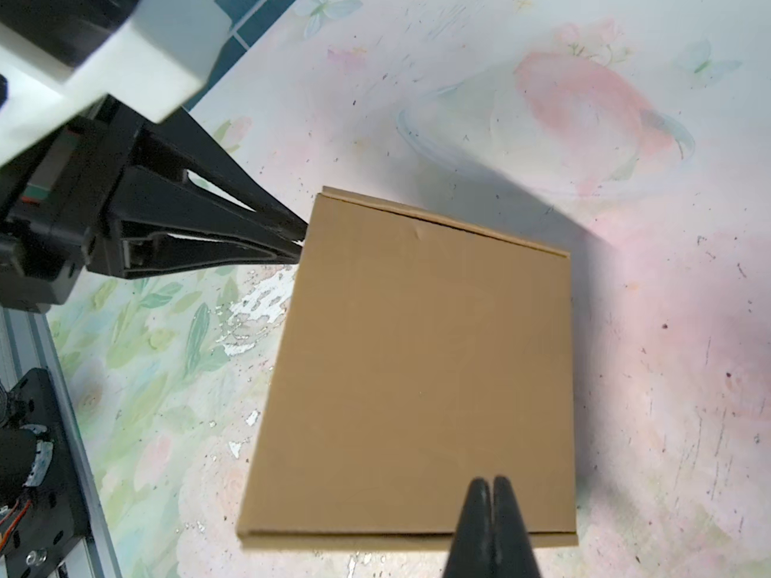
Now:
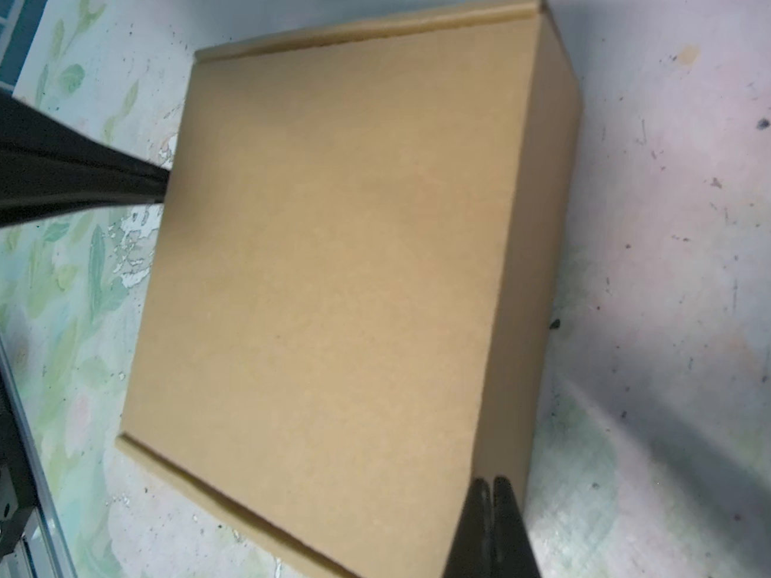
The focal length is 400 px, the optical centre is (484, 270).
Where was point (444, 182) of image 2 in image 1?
[524, 336]
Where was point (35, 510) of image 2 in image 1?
[83, 539]
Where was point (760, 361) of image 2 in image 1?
[661, 441]
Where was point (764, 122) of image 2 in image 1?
[665, 326]
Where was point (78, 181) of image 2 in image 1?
moved
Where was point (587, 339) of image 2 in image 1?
[578, 424]
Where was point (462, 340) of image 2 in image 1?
[530, 412]
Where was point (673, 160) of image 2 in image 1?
[624, 336]
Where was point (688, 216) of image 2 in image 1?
[630, 365]
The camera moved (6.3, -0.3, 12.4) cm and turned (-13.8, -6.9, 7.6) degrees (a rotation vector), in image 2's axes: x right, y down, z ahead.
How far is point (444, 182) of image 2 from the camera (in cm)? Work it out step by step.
Same point in image 1: (524, 336)
Lens distortion: small
With the camera's turn undone = (524, 336) rotated by (13.8, 6.9, -7.6) degrees = (575, 230)
Disparity in x = 575 - 444 = 131 px
Pixels from centre = 575 - 484 = 91 px
Depth = (focal length · move right - pixels from centre · move ahead) / disparity = (400 · 6.3 - 91 · 12.4) / 131 = (2520 - 1128.4) / 131 = 1391.6 / 131 = 10.6 cm
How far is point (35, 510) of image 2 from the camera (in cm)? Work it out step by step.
Same point in image 1: (83, 539)
Lens distortion: small, but non-square pixels can throw off triangulation
Depth by eye ≈ 29.3 cm
